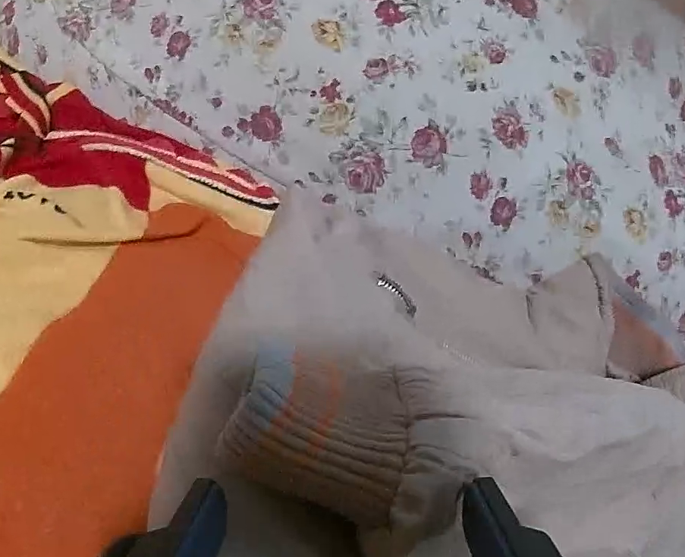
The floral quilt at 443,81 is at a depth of 29.7 centimetres.
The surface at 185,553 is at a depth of 7.6 centimetres.
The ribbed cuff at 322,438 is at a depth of 11.3 centimetres.
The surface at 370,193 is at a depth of 31.5 centimetres.
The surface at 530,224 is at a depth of 30.8 centimetres.
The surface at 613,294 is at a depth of 29.7 centimetres.
